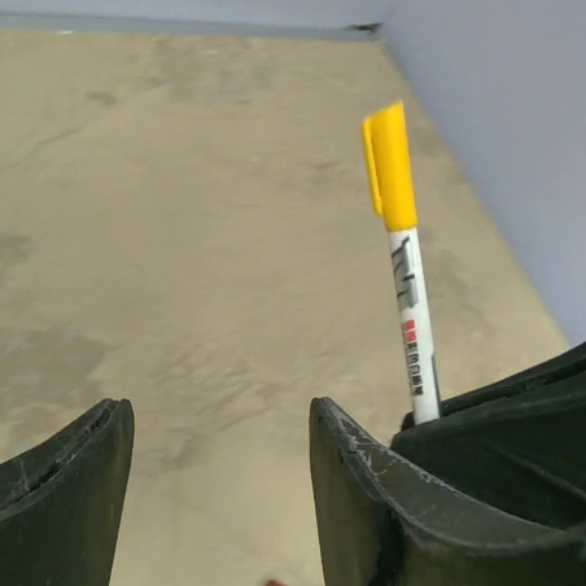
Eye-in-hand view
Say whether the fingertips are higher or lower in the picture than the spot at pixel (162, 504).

higher

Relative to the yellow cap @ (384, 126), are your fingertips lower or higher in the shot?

lower

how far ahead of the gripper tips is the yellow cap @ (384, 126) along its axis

8.5 cm

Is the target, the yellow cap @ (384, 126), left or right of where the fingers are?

right

